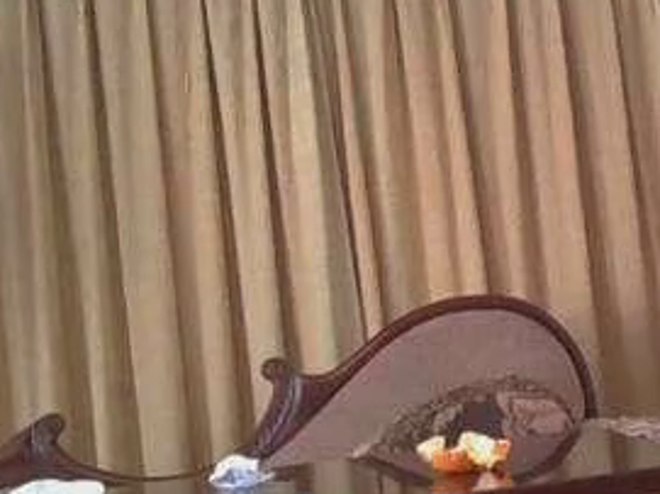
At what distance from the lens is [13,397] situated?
119.17 inches

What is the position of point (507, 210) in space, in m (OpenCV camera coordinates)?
(0.572, -0.120, 3.036)

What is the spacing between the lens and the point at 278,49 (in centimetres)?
308.1

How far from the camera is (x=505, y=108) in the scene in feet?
10.123

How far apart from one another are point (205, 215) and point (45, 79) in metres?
0.644

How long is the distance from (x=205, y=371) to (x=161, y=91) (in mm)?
877

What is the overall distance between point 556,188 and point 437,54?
22.89 inches

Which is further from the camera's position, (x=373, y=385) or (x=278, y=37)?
(x=278, y=37)

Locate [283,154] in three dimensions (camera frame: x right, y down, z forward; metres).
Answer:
(-0.133, -0.285, 3.033)

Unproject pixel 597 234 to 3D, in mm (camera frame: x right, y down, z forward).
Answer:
(873, -43, 3036)

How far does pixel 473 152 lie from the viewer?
3079 mm

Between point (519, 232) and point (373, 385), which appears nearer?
point (373, 385)

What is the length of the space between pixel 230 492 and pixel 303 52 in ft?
7.159

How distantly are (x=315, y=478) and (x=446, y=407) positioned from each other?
1.155 m

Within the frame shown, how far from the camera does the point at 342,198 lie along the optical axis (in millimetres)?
3040

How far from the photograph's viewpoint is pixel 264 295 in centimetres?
297.3

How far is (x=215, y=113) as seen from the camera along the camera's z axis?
3.094m

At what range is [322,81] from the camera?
3089mm

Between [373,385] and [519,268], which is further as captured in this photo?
[519,268]

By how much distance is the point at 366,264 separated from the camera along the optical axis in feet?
9.968

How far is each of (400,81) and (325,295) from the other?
0.765 metres
